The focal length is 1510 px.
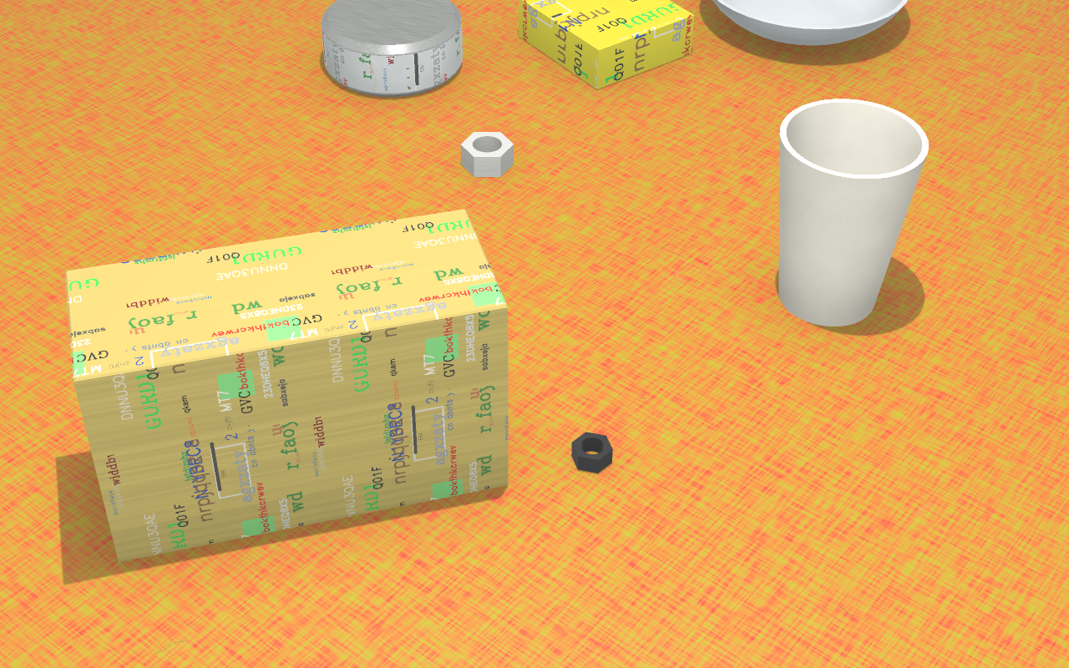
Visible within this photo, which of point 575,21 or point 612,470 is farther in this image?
point 575,21

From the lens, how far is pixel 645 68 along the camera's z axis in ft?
3.050

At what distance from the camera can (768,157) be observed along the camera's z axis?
86.0 centimetres

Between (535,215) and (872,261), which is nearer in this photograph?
(872,261)

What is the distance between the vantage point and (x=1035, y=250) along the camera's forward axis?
2.607 feet

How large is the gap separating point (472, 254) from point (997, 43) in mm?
495

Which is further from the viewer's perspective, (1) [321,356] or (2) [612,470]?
(2) [612,470]

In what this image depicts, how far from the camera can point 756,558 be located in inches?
24.72

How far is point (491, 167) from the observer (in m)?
0.837

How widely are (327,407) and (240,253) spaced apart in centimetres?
7.5

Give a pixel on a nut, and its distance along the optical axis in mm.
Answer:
(487, 154), 835 mm

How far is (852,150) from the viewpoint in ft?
2.425

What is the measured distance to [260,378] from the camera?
1.907 feet

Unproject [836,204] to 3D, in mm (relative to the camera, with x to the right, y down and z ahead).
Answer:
(138, -59, 689)

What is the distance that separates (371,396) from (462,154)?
0.274 m

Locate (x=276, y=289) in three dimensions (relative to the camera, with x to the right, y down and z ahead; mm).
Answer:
(-103, -18, 600)

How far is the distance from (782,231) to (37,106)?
17.86 inches

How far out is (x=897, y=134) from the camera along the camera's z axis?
28.38 inches

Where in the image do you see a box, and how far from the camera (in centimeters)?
(607, 35), 90.9 centimeters
